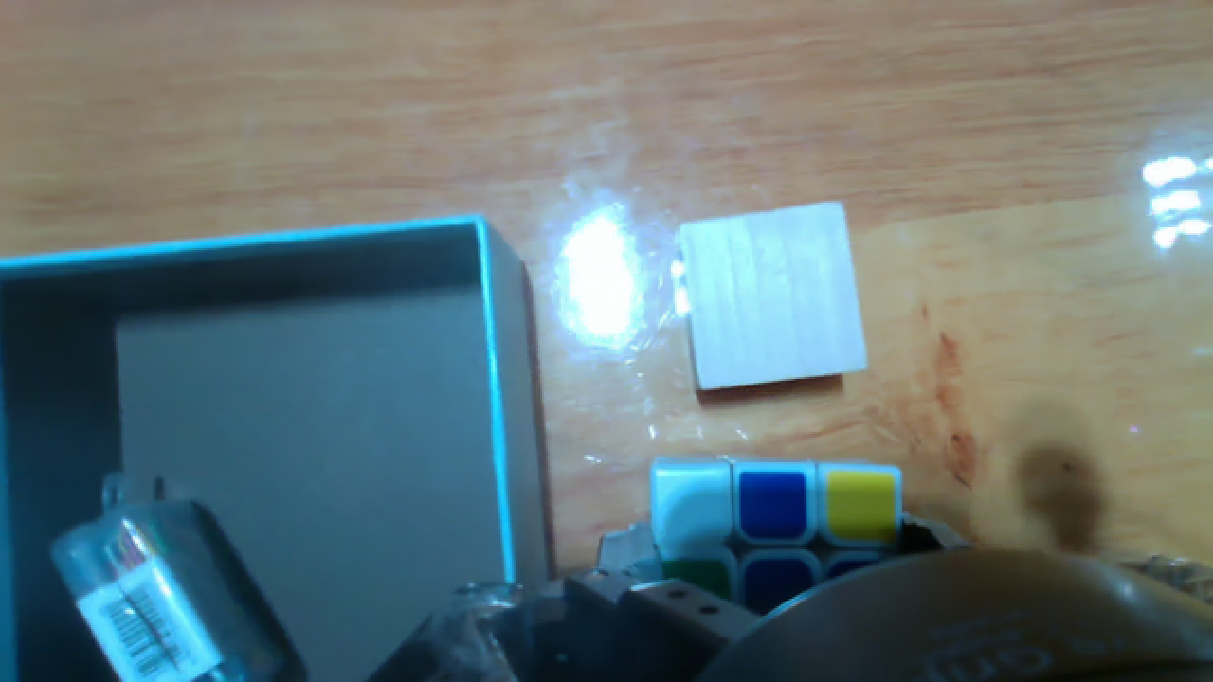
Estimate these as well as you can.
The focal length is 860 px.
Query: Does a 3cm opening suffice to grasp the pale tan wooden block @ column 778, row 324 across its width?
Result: no
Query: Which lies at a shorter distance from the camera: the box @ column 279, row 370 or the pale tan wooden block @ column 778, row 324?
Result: The pale tan wooden block.
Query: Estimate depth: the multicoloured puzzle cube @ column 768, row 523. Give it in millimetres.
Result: Roughly 172mm.
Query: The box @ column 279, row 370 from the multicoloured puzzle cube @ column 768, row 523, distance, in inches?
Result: ~8in
